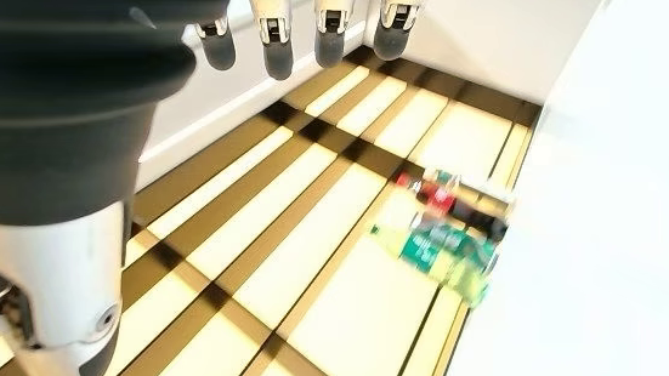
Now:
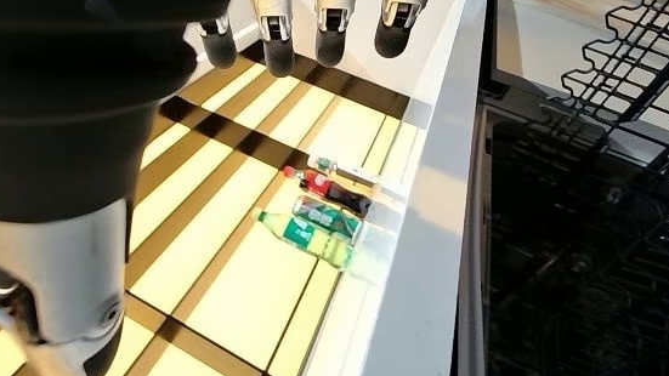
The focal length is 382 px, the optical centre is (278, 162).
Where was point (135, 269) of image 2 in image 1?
[234, 279]
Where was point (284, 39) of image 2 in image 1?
on the gripper
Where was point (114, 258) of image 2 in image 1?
on the gripper
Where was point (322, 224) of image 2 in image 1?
[447, 247]
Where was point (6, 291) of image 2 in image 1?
on the gripper
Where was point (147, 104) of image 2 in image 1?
on the gripper
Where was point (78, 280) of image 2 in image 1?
on the gripper
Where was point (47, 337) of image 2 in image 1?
on the gripper
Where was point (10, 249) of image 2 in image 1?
on the gripper
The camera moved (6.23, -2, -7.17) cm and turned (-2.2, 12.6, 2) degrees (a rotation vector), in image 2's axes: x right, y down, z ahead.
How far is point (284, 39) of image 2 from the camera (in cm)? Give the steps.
Same point in image 1: it moves with the camera, so can't triangulate
Depth by eye ~ 16.5 cm
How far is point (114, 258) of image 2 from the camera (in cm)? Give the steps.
Same point in image 1: it moves with the camera, so can't triangulate
Depth by eye ~ 7.0 cm
